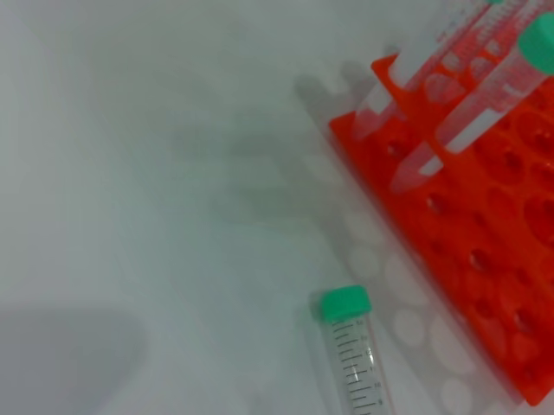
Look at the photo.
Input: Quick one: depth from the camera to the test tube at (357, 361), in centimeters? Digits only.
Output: 21.2
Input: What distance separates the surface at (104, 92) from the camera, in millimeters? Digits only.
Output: 242
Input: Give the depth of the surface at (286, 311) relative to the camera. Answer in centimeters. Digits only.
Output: 22.5
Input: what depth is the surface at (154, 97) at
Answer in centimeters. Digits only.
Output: 25.1
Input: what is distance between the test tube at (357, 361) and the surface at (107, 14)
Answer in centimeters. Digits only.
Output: 20.2
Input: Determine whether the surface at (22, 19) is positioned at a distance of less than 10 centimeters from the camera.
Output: No.
